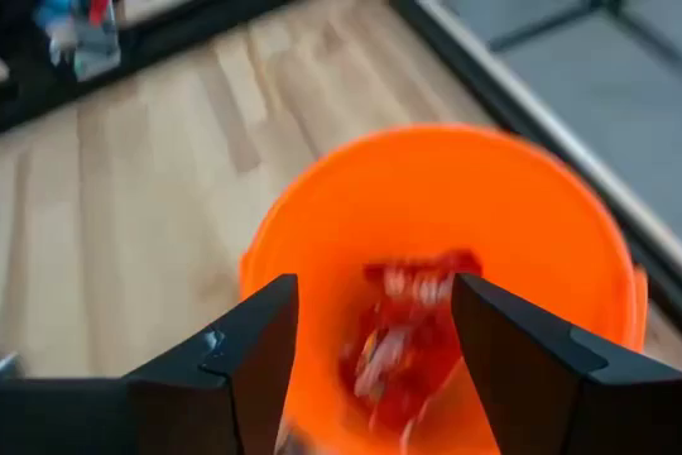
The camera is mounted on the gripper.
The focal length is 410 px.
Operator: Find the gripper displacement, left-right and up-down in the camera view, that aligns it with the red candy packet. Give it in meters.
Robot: 0.020 m to the right, then 0.096 m down
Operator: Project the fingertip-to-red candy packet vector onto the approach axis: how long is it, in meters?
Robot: 0.097 m
